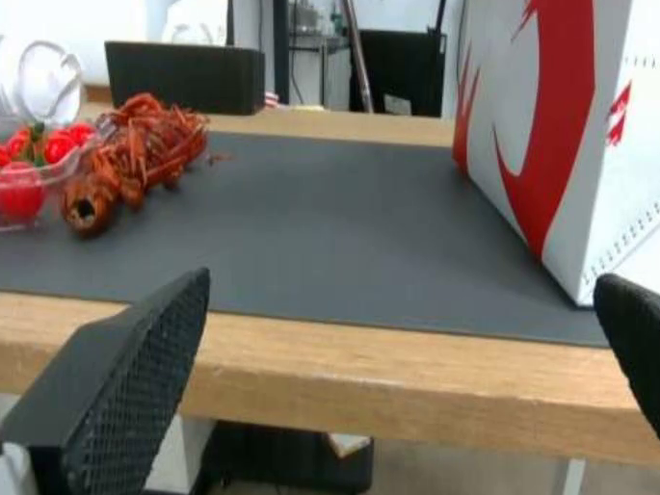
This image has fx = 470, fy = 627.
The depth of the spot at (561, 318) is 22.7 centimetres.
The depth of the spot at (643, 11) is 19.8 centimetres.
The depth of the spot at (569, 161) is 24.2 centimetres.
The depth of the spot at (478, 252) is 29.8 centimetres.
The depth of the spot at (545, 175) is 26.5 centimetres.
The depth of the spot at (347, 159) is 51.2 centimetres.
